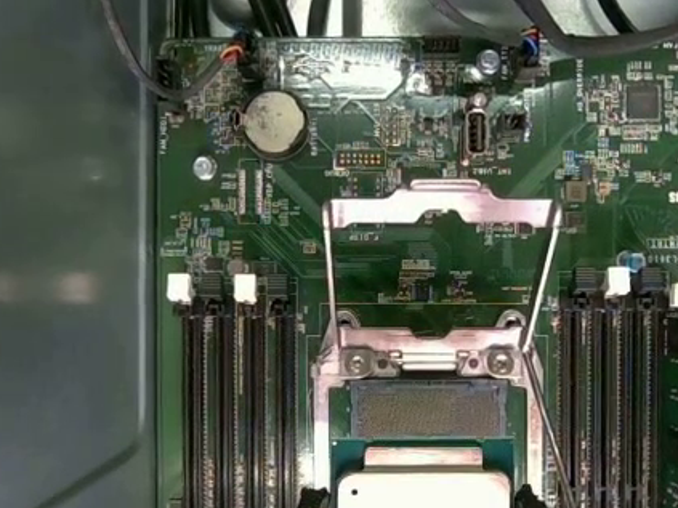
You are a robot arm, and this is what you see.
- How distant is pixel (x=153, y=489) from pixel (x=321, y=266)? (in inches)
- The segment joining pixel (x=321, y=266) and pixel (x=153, y=489) has a length of 3.7in.
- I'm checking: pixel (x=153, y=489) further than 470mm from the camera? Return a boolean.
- false
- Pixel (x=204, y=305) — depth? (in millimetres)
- Relative to the camera, pixel (x=204, y=305) sits at a depth of 202mm.
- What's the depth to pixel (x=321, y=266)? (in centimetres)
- Pixel (x=321, y=266) has a depth from the camera of 21.2cm.
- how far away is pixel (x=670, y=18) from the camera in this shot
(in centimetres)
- The range from the camera to pixel (x=670, y=18) is 22.1cm.
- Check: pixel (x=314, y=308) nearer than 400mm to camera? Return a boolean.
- true
